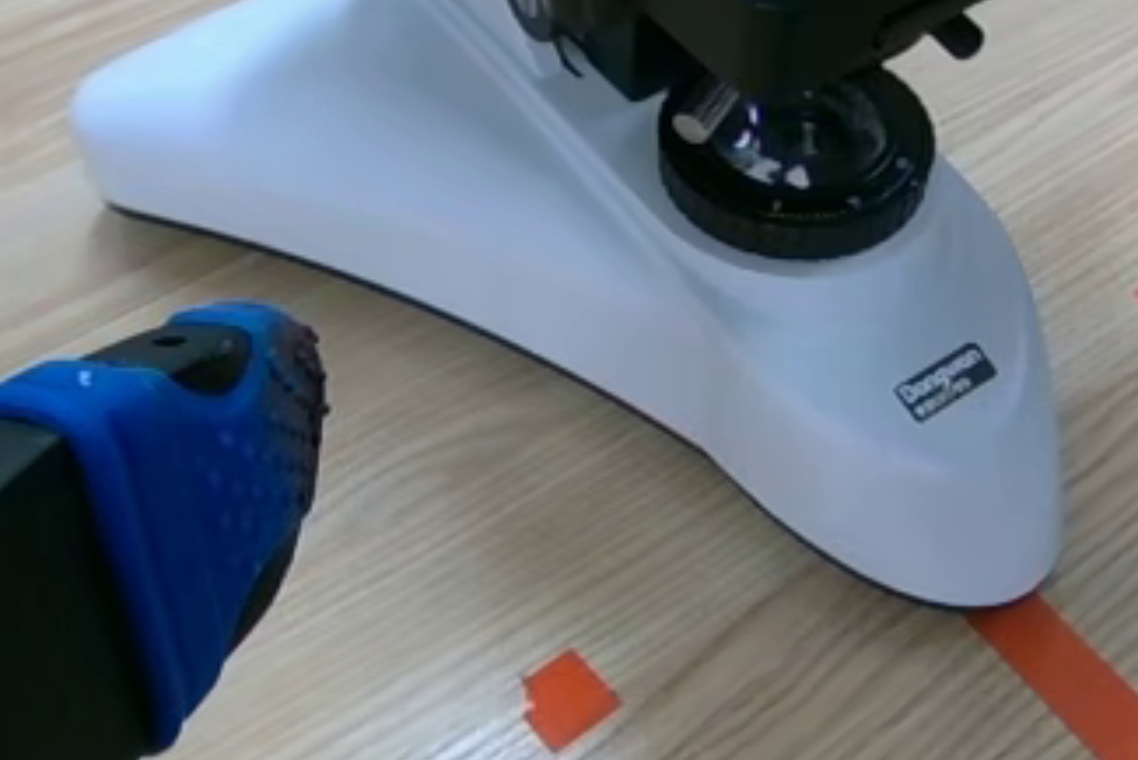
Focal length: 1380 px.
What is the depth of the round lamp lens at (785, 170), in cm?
32.2
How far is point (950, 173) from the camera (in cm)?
33.9
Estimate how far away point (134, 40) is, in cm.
46.1
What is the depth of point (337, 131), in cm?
36.2
